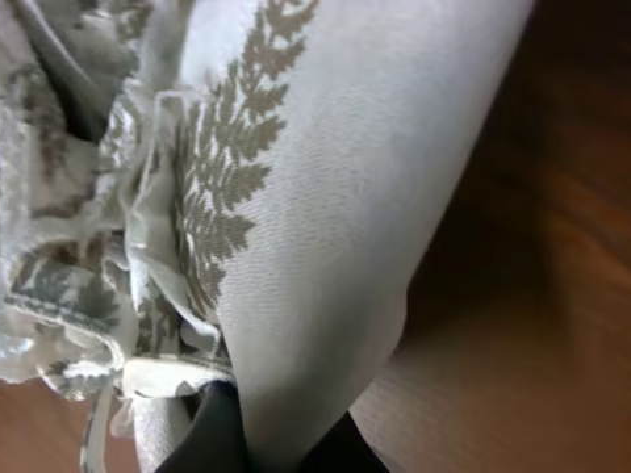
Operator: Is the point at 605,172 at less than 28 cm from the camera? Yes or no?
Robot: Yes.
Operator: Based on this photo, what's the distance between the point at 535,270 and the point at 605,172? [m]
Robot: 0.046 m.
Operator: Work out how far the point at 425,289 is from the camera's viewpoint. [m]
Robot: 0.203 m.
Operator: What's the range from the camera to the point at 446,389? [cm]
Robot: 20.7 cm.
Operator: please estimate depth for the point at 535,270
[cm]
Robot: 19.0 cm.
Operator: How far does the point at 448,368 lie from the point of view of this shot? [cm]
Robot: 20.5 cm.
